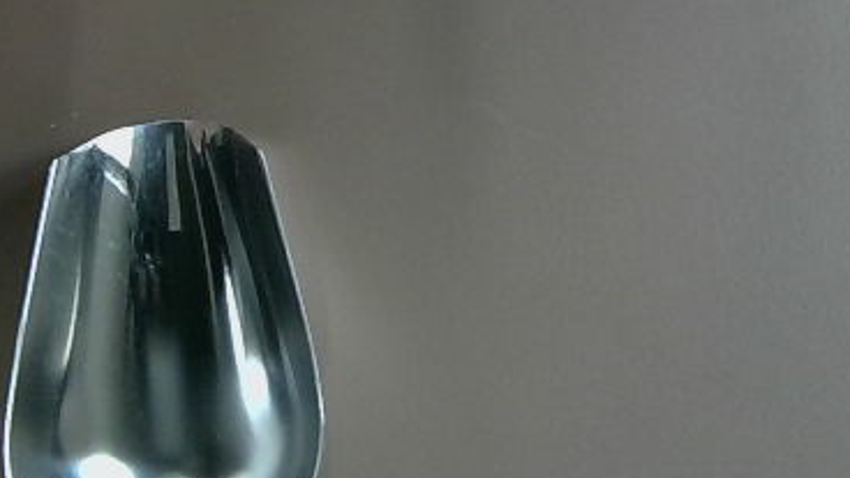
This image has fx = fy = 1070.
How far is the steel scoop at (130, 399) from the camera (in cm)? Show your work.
Real size ≈ 9.6 cm
Edge pixels: (8, 399), (322, 399)
Size in the image = 322 - 8 = 314 px
Depth = focal length × real size / size in the image = 1070 × 9.6 / 314 = 32.7 cm
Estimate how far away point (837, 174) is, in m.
0.36
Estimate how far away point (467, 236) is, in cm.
35.9
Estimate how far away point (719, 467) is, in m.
0.35
